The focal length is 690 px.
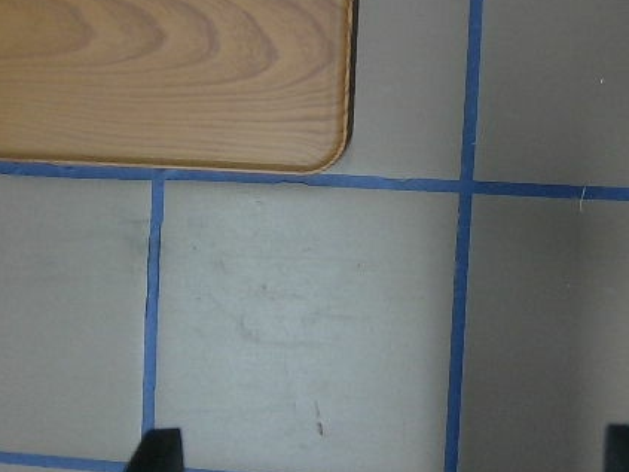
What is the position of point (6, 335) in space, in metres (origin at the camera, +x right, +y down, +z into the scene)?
(-0.250, 0.081, 0.575)

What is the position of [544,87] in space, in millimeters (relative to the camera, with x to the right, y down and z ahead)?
(173, -112, 506)

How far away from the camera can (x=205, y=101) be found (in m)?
0.536

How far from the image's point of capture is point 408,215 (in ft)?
1.731

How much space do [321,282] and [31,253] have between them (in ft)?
0.775

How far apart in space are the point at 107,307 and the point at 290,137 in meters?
0.201

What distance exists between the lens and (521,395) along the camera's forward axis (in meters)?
0.531

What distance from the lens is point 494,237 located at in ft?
1.711

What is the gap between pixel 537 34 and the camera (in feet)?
1.651

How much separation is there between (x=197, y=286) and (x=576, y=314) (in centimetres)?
29.4

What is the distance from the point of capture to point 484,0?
50.5 cm

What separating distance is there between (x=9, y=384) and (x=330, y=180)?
0.312 meters

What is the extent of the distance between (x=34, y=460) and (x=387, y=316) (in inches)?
12.31

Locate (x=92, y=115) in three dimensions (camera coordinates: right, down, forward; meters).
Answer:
(-0.176, -0.096, 0.547)

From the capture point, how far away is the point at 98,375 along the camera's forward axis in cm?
56.9

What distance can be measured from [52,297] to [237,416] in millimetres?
177

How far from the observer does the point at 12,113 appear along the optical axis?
0.554 meters

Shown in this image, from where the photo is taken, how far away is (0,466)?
586 mm
